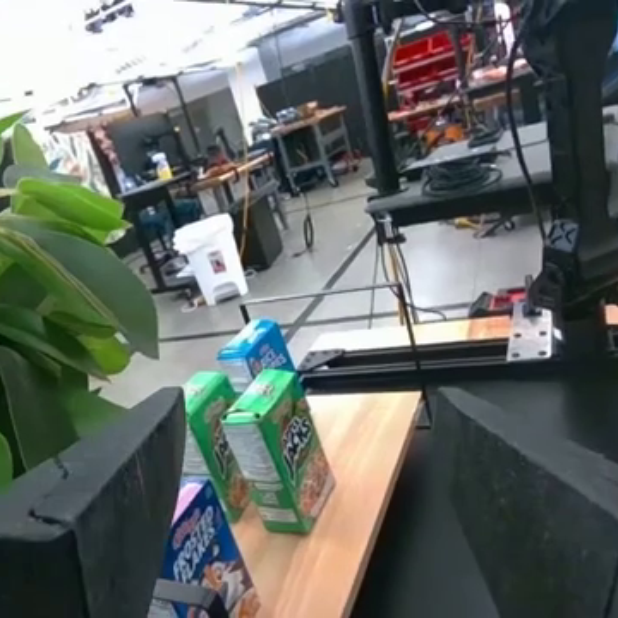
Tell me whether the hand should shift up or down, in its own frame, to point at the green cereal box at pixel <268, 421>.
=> down
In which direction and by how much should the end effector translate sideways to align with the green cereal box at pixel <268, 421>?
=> left 5 mm
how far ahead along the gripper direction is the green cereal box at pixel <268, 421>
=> 296 mm
